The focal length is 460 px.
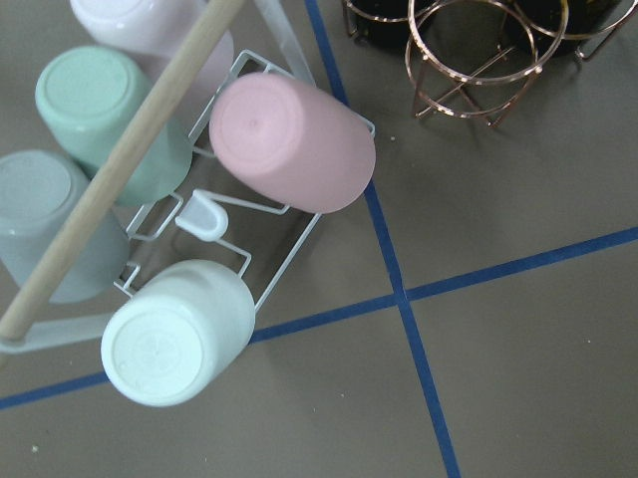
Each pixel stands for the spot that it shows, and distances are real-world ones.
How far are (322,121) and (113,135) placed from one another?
0.112 meters

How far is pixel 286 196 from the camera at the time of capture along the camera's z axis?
265 millimetres

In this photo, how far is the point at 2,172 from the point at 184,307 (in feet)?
0.422

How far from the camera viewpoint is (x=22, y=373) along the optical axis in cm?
40.6

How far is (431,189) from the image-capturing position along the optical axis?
370 millimetres

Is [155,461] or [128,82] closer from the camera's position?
[128,82]

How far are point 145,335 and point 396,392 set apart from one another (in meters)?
0.216

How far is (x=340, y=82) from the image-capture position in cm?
38.3

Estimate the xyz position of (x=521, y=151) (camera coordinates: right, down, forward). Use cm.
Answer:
(15.8, -7.0, 36.2)

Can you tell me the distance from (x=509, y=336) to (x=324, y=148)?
0.219 metres

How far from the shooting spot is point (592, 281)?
35.1 cm

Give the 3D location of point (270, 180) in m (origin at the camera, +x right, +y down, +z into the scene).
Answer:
(-0.025, -0.032, 0.242)

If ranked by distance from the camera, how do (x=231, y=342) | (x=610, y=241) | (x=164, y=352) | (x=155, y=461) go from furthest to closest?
(x=155, y=461), (x=610, y=241), (x=231, y=342), (x=164, y=352)

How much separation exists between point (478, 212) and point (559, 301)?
0.090 metres

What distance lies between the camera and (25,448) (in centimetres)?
40.3

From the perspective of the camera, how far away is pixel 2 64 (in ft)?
1.388

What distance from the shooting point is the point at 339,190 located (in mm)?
282

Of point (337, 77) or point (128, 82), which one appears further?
point (337, 77)

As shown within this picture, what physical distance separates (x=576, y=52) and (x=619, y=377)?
0.252 m

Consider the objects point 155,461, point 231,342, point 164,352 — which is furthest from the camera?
point 155,461

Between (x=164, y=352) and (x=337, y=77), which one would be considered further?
(x=337, y=77)

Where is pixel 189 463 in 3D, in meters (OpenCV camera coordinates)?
(-0.107, 0.184, 0.384)

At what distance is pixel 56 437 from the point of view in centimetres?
40.0
